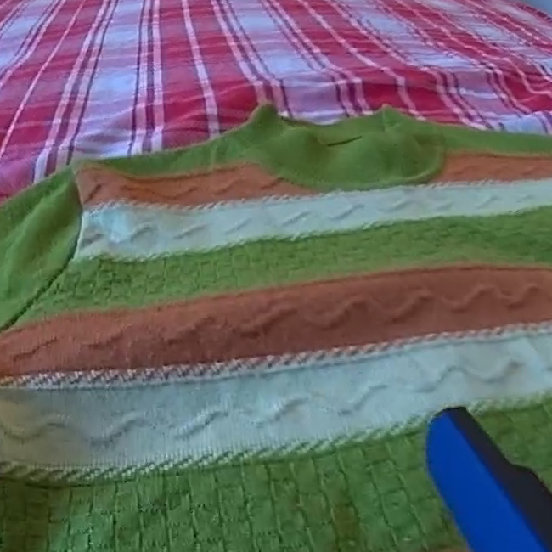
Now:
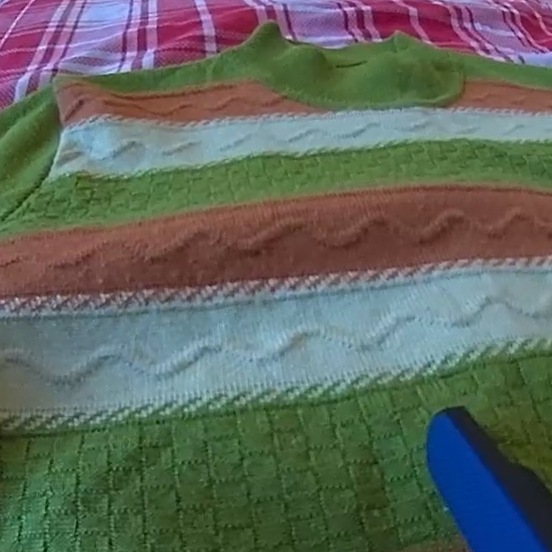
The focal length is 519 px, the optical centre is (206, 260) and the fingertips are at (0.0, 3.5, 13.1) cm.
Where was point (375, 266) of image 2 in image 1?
[355, 343]
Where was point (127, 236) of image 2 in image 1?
[149, 320]
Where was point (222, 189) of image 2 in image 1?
[227, 274]
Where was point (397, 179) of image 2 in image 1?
[378, 262]
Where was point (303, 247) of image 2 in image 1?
[296, 328]
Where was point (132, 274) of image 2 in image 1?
[153, 353]
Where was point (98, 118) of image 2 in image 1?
[115, 202]
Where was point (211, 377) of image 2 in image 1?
[219, 437]
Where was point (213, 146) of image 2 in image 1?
[218, 230]
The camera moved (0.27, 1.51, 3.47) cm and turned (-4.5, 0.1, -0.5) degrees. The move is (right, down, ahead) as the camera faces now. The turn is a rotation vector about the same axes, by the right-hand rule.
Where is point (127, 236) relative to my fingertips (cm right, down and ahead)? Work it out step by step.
Match in image 1: (149, 320)
Lens distortion: small
Without the rotation = (149, 320) rotated by (4.5, -0.1, 0.5) degrees = (148, 278)
Parallax in y = 278 - 236 = 42 px
Pixels from centre = 278 - 260 = 18 px
Depth = (focal length × move down - pixels from centre × move ahead) / parallax = (519 × 1.51 - 18 × 3.47) / 42 = (783.69 - 62.46) / 42 = 721.23 / 42 = 17.2 cm
Right of the camera = (x - centre x) × depth / focal length = (127 - 206) × 17.2 / 519 = -2.6 cm
Down from the camera = (y - centre y) × depth / focal length = (236 - 260) × 17.2 / 519 = -0.8 cm
From the fingertips = (right, down, depth) - fingertips = (-2.6, -0.8, 17.2) - (0.0, 3.5, 13.1) = (-2.6, -4.3, 4.1) cm
Between the fingers? no
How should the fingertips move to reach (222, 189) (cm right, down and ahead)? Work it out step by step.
Match in image 1: (227, 274)
Lens distortion: small
Without the rotation = (227, 274) rotated by (4.5, -0.1, 0.5) degrees = (226, 233)
Parallax in y = 233 - 189 = 44 px
Pixels from centre = 233 - 260 = -27 px
Depth = (focal length × move down - pixels from centre × move ahead) / parallax = (519 × 1.51 - (-27) × 3.47) / 44 = (783.69 - (-93.69)) / 44 = 877.38 / 44 = 19.9 cm
Right of the camera = (x - centre x) × depth / focal length = (222 - 206) × 19.9 / 519 = 0.6 cm
Down from the camera = (y - centre y) × depth / focal length = (189 - 260) × 19.9 / 519 = -2.7 cm
From the fingertips = (right, down, depth) - fingertips = (0.6, -2.7, 19.9) - (0.0, 3.5, 13.1) = (0.6, -6.2, 6.8) cm
Between the fingers? no
